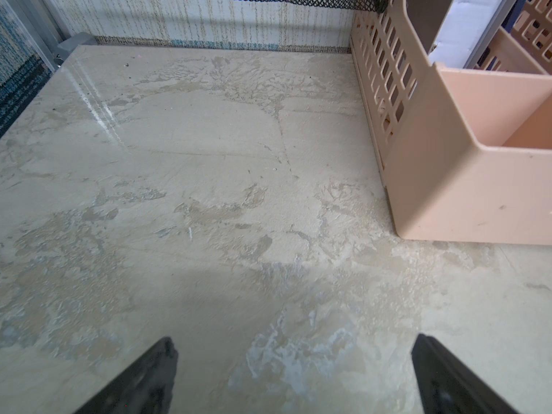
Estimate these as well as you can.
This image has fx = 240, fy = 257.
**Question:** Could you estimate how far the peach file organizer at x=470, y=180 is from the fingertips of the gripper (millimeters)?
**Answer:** roughly 121 millimetres

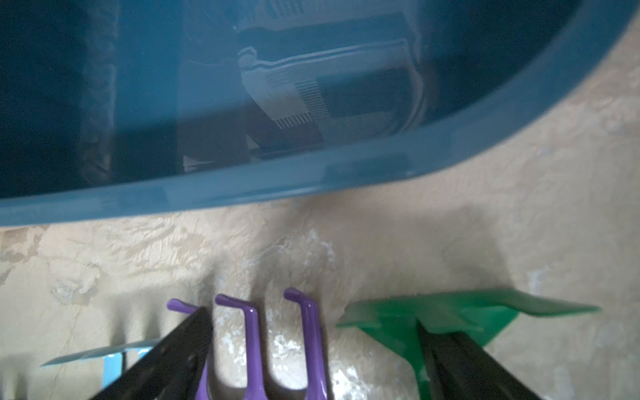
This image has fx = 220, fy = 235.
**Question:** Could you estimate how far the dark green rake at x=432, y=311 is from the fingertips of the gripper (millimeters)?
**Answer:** roughly 47 millimetres

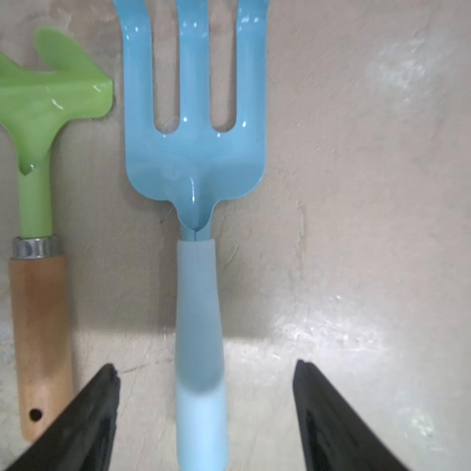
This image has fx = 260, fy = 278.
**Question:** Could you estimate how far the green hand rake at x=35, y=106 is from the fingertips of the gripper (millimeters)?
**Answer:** roughly 130 millimetres

